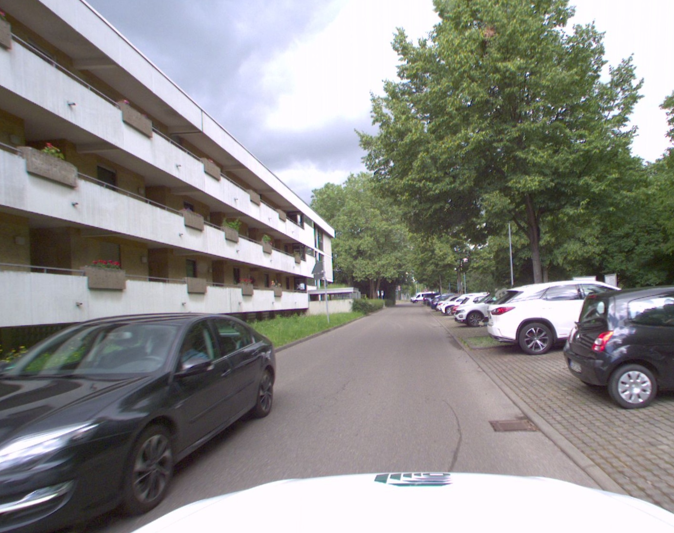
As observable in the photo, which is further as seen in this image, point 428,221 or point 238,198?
point 238,198

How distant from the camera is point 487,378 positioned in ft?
27.4

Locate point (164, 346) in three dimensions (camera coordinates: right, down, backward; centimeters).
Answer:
(-213, 101, -623)

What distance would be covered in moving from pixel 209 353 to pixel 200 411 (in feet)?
3.47

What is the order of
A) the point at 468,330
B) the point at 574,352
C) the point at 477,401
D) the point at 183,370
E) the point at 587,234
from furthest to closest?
the point at 587,234 → the point at 468,330 → the point at 477,401 → the point at 574,352 → the point at 183,370

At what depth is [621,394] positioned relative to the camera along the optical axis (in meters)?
5.17

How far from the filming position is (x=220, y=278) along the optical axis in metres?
27.6

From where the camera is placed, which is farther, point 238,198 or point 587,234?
point 587,234

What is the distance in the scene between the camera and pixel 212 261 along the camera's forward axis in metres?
27.7

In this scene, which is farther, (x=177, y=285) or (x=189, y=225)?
(x=189, y=225)

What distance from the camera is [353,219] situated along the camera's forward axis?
2912 inches

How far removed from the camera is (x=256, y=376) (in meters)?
5.93

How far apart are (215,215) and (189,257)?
4.81 m

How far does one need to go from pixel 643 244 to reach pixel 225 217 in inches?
1349

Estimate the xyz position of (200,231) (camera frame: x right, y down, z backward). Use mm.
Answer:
(-5775, -1458, -21591)

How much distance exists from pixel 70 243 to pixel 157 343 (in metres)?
11.1

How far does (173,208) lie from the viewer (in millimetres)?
22637

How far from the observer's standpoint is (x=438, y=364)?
1043cm

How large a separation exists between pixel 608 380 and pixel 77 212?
1400 cm

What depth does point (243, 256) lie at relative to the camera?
86.9 feet

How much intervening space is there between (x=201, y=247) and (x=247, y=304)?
5900 mm

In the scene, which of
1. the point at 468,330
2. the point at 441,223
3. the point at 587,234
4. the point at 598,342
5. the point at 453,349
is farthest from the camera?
the point at 587,234

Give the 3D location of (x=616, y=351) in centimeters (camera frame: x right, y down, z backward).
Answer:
(346, 103, -524)
